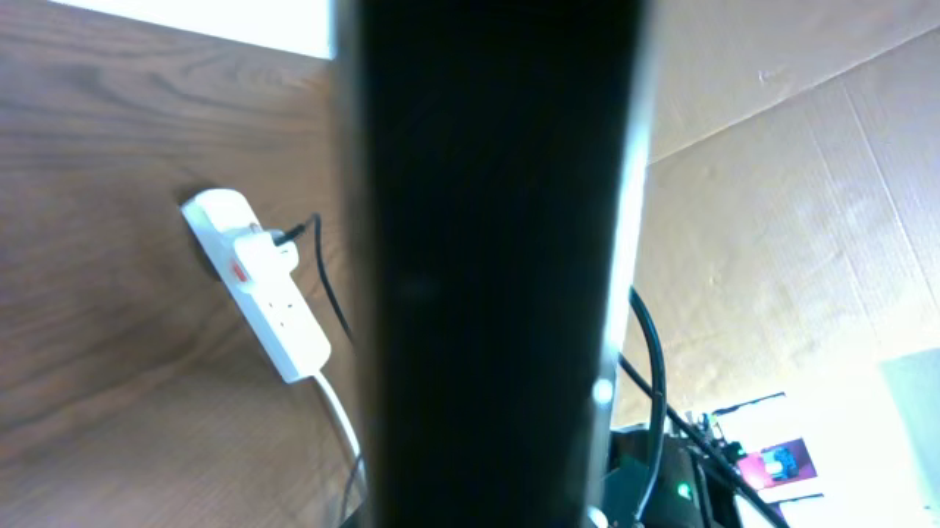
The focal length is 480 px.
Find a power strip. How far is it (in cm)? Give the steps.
Position in the image: (253, 263)
Edges: (214, 189), (321, 366)
Size in the image = √((321 - 214)² + (366 - 189)²) = 207 px
Physical size ≈ 20.6 cm
Depth = focal length · physical size / size in the image = 480 · 20.6 / 207 = 47.8 cm
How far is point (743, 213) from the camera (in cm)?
69.2
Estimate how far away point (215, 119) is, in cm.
53.9
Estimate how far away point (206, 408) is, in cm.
40.0
